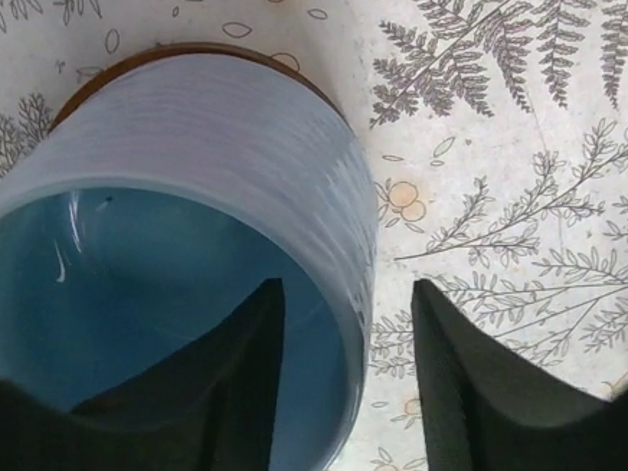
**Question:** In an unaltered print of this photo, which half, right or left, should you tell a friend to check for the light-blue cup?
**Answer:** left

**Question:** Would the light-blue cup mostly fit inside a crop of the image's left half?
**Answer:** yes

